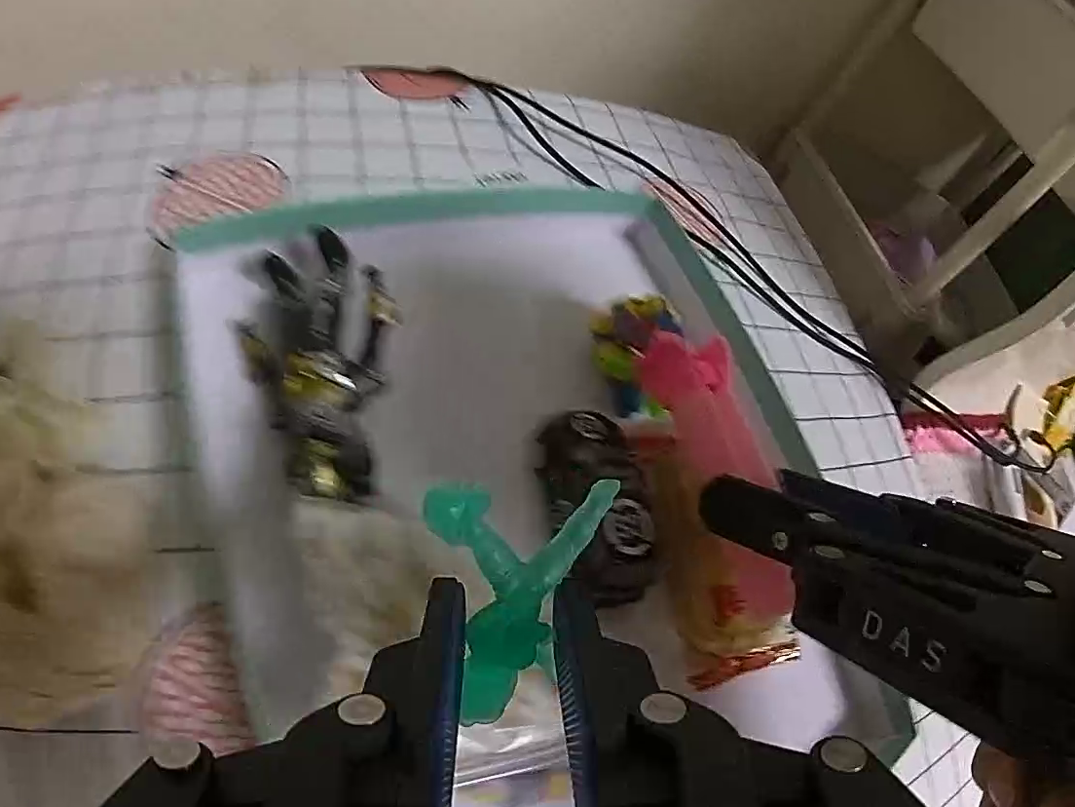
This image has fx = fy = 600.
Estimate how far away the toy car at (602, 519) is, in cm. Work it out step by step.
True size ≈ 7.2 cm
Opposite edges: (573, 411), (625, 603)
Size in the image = √((625 − 573)² + (603 − 411)²) = 199 px
Distance = focal length × true size / size in the image = 600 × 7.2 / 199 = 21.7 cm
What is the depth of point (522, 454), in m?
0.226
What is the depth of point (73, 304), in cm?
19.6
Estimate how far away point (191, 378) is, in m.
0.182
